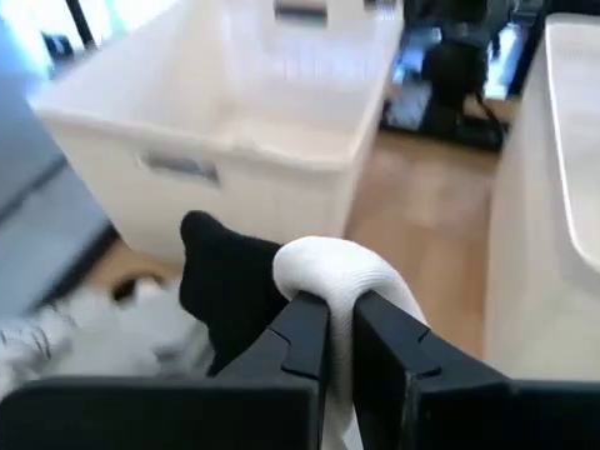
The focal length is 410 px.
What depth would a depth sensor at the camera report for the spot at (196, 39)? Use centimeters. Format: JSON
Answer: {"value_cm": 56.4}
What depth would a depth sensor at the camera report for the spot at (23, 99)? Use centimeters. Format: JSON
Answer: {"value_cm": 233.8}
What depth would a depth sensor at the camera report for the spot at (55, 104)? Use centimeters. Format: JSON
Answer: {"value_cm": 36.4}
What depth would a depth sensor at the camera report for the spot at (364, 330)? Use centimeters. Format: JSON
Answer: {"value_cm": 7.7}
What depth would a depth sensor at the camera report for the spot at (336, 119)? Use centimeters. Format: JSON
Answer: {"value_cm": 65.1}
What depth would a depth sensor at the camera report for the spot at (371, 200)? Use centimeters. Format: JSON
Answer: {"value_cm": 57.4}
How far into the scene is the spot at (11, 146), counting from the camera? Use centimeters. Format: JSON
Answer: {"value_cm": 203.5}
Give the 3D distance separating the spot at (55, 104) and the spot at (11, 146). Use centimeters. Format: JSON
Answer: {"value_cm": 212.1}
